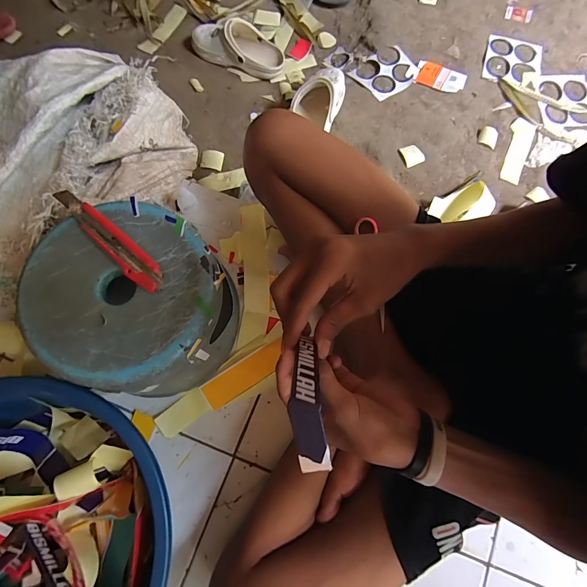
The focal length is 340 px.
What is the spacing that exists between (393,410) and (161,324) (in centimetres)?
26.5

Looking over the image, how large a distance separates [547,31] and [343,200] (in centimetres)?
85.5

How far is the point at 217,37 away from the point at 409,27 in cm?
47.8

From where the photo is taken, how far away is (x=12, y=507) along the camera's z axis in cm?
35.6

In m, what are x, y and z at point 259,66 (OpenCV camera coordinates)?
(-0.085, -0.563, 0.858)

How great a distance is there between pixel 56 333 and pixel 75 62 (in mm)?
464

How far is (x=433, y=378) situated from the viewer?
42.5cm

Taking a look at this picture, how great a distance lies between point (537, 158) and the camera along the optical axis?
759 mm

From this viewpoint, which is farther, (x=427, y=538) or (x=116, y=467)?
(x=116, y=467)

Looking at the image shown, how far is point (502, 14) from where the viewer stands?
0.880m

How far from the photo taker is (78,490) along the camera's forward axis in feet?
1.259

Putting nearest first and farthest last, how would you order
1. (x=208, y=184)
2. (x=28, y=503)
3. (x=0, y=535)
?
(x=28, y=503) → (x=0, y=535) → (x=208, y=184)

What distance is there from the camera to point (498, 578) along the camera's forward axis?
47.2 centimetres

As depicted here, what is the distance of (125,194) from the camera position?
1.729 ft

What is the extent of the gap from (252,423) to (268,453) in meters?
0.051

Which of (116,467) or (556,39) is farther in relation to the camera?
(556,39)

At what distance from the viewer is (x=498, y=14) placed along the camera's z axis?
34.47 inches

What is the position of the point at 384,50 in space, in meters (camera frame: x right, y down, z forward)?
(0.224, -0.599, 0.856)

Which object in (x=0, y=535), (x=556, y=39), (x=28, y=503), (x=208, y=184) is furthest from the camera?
(x=556, y=39)

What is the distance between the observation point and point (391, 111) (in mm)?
808

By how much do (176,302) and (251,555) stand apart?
1.036 ft

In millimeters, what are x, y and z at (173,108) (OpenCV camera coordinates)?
(-226, -346, 643)

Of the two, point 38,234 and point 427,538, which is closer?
point 427,538
